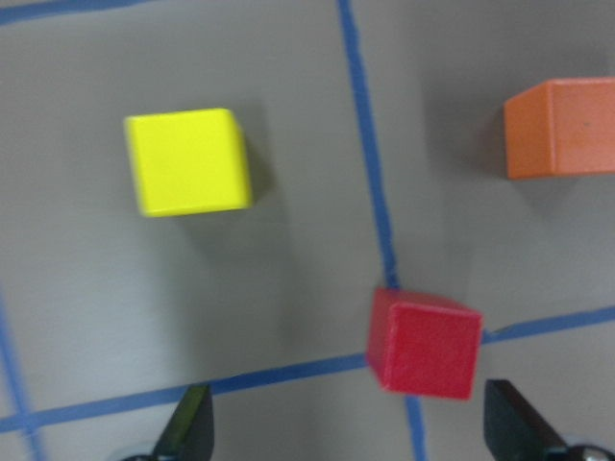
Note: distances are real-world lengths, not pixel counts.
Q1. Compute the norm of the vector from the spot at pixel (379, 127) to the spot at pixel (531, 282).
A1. 13.8 cm.

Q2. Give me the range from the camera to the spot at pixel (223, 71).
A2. 26.2 cm.

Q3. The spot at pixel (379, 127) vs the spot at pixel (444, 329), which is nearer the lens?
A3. The spot at pixel (444, 329).

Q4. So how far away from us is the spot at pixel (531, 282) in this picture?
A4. 28.2 cm.

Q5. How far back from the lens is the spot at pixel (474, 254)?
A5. 27.9 cm.

